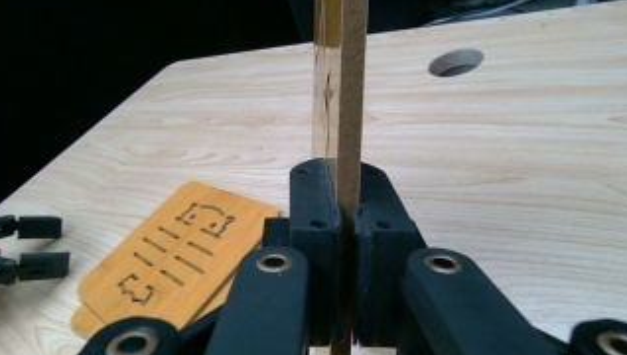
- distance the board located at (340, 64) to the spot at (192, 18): 1377 mm
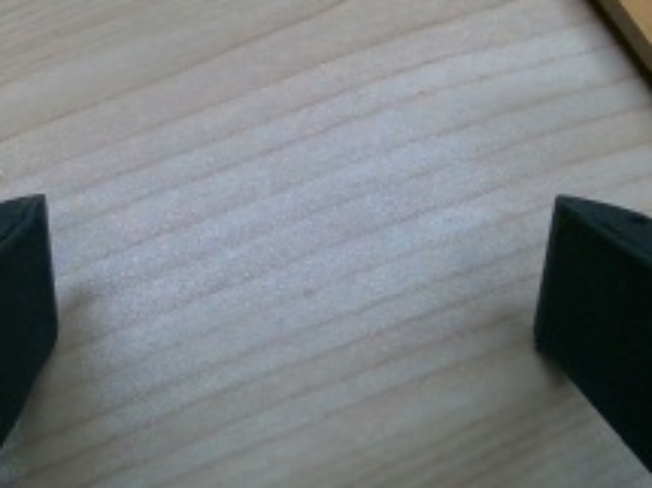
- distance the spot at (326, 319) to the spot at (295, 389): 12 mm
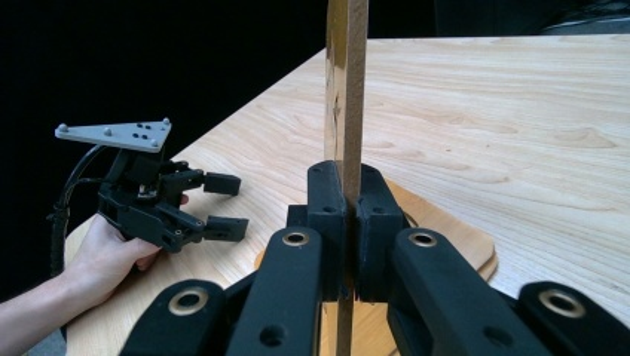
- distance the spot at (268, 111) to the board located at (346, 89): 455 mm
